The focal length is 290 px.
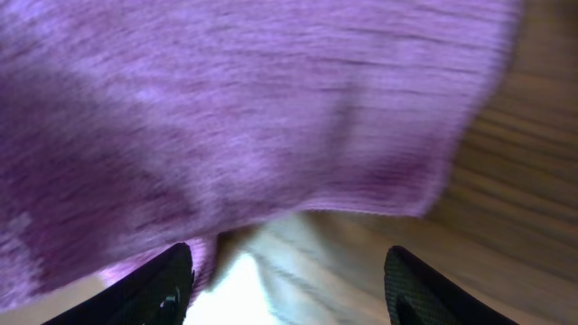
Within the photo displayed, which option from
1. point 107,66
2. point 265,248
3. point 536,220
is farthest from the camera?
point 107,66

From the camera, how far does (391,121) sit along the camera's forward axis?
0.391 feet

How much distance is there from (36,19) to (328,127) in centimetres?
18.5

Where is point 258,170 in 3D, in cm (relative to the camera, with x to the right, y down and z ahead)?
(-1.3, 0.4, 13.7)

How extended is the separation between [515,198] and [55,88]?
9.33 inches

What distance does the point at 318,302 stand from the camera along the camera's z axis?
0.130m

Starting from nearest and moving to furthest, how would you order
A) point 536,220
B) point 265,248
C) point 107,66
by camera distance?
point 536,220 → point 265,248 → point 107,66

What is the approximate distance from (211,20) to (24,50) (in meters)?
0.125

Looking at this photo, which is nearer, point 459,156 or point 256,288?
point 459,156

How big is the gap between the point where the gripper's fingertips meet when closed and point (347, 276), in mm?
44

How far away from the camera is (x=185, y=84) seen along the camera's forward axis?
5.77 inches

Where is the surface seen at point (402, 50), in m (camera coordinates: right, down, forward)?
(0.047, -0.045, 0.119)

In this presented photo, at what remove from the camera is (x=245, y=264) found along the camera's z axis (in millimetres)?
140

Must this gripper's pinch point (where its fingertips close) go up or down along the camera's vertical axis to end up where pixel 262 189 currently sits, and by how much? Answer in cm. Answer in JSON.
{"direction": "up", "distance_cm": 2.2}

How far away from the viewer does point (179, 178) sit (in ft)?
0.477

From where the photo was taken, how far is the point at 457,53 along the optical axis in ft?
0.374

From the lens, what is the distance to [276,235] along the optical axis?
0.136 m

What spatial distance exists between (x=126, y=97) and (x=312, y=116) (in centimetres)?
10.4

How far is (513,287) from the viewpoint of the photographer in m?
0.109

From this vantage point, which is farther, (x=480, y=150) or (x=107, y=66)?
(x=107, y=66)

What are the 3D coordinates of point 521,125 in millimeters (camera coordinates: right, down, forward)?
(88, -13, 108)

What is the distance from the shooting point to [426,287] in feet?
0.220

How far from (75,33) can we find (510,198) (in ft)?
0.754

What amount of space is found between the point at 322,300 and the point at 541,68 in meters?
0.125

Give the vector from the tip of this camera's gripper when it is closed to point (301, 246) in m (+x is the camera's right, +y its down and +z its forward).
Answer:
(0.007, 0.004, 0.037)

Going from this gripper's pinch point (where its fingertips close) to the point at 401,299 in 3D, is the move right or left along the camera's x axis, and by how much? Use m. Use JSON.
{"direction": "right", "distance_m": 0.033}
